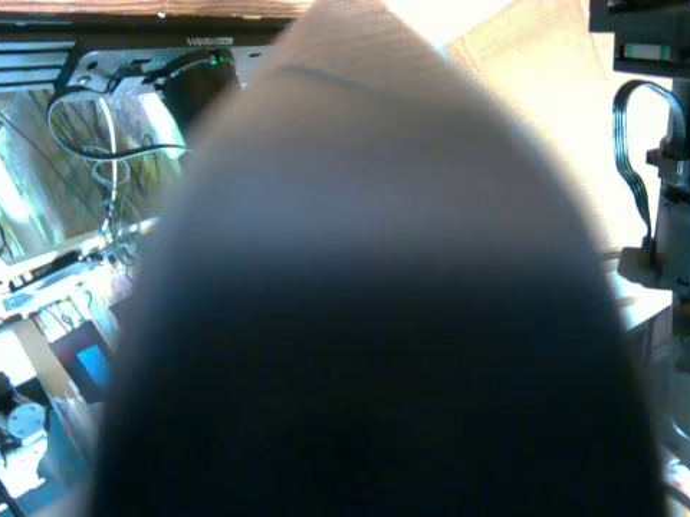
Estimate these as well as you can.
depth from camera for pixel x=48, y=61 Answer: Relative to the camera, pixel x=48, y=61 sits at a depth of 31.4 centimetres.
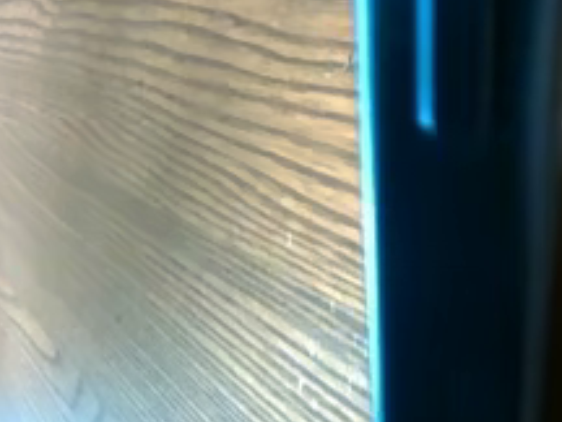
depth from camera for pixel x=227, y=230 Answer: Relative to the camera, pixel x=227, y=230 sits at a depth of 20.9 centimetres.
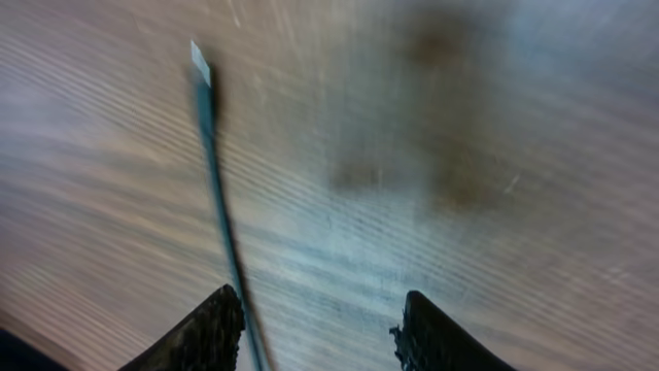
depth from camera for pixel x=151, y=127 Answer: Relative to the camera, pixel x=151, y=127 sits at a depth of 14.2 centimetres.
